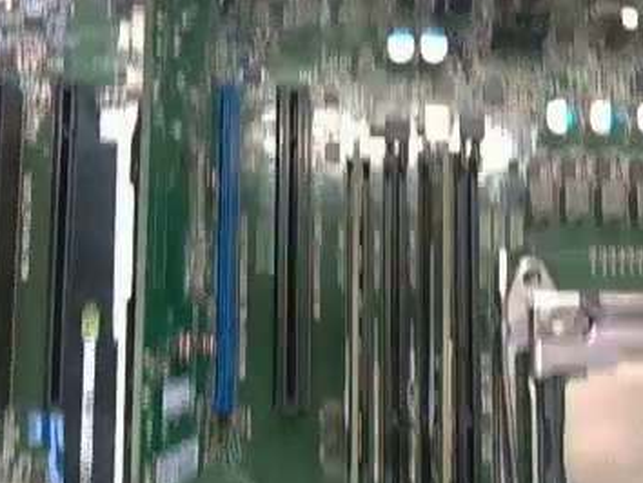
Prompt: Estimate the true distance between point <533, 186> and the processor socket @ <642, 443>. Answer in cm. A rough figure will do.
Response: about 8 cm

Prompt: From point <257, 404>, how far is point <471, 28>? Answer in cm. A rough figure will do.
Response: about 12 cm

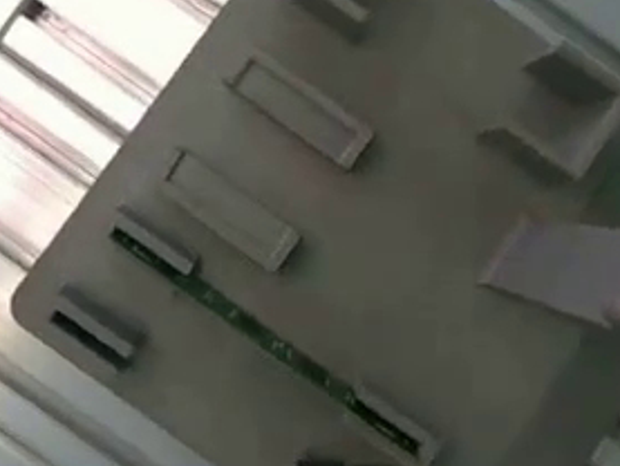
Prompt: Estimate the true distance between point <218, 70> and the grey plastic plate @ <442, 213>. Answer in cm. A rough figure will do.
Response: about 10 cm

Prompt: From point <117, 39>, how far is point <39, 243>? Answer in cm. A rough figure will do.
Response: about 8 cm

